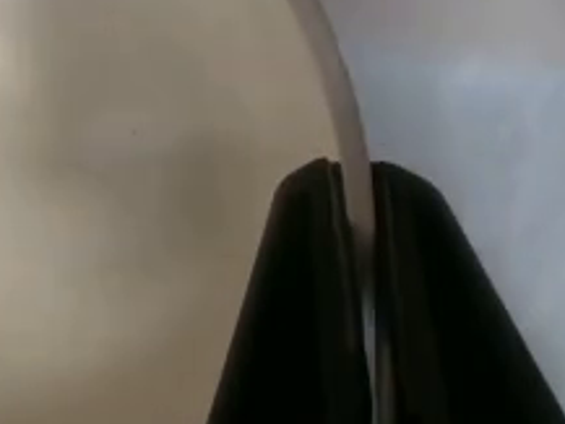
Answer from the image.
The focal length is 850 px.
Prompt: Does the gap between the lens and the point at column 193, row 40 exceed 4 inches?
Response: yes

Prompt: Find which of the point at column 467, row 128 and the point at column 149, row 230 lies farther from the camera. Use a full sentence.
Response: For the point at column 467, row 128 versus the point at column 149, row 230, the deeper object is the point at column 467, row 128.

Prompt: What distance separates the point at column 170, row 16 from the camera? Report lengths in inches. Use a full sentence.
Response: The camera is separated from the point at column 170, row 16 by 6.0 inches.

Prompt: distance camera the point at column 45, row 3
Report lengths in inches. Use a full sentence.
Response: In camera coordinates, the point at column 45, row 3 has a depth of 6.3 inches.

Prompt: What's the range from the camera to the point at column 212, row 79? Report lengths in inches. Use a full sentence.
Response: The z-distance from the camera to the point at column 212, row 79 is 5.9 inches.

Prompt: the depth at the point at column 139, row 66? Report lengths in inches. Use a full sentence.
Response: The depth of the point at column 139, row 66 is 6.2 inches.

